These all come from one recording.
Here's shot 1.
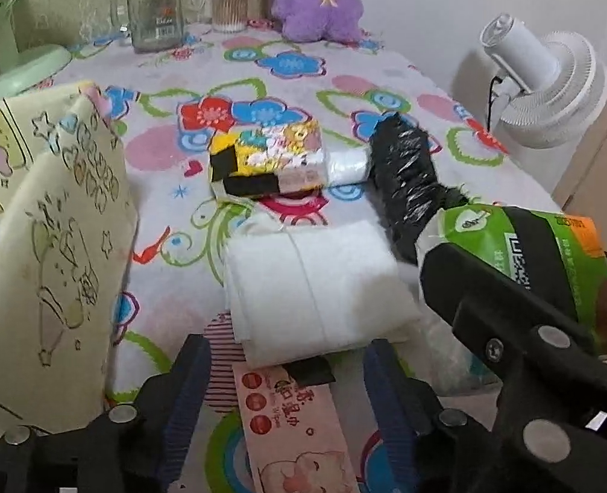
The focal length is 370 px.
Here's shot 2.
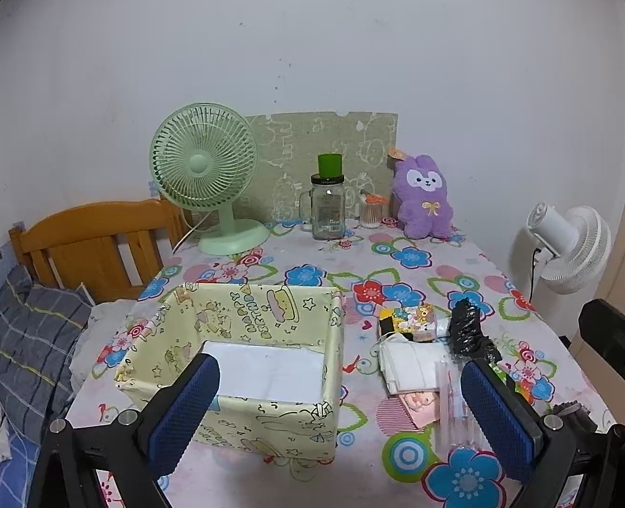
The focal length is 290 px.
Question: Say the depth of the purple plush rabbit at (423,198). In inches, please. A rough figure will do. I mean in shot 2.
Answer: About 24 in.

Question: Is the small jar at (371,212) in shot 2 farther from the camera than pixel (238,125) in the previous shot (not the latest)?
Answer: Yes.

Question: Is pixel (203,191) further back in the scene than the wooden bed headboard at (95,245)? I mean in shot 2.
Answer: No.

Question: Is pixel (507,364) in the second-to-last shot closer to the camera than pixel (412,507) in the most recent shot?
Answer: Yes.

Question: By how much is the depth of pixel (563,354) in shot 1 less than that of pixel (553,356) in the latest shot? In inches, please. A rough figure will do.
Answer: 9 in.

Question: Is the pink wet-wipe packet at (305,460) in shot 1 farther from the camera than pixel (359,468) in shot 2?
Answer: No.

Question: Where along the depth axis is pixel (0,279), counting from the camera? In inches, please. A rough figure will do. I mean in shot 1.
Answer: About 3 in.

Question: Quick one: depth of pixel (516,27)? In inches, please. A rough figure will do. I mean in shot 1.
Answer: About 20 in.

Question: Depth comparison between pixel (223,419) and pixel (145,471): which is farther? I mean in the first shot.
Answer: Pixel (223,419).

